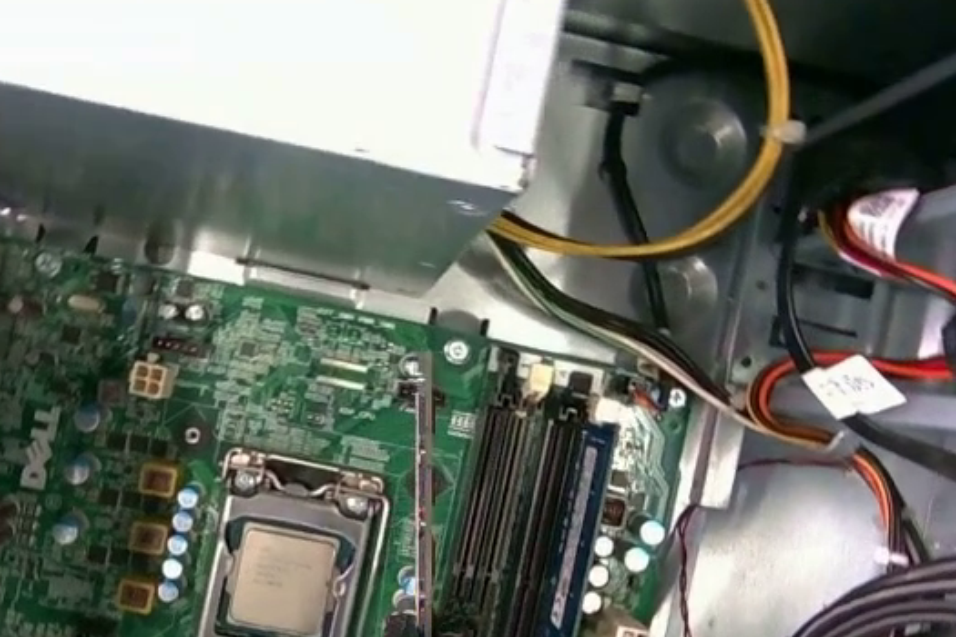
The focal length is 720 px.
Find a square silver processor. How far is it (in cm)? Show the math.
Location: (284, 566)
Edges: (272, 631), (290, 530)
Size in pixels = √((290 − 272)² + (631 − 530)²) = 103 px
Physical size ≈ 3.2 cm
Depth = focal length × physical size ÷ size in pixels = 720 × 3.2 ÷ 103 = 22.4 cm
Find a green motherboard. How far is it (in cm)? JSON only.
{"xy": [168, 454], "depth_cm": 23.0}
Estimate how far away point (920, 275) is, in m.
0.17
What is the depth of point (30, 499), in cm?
22.8
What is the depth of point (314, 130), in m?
0.09
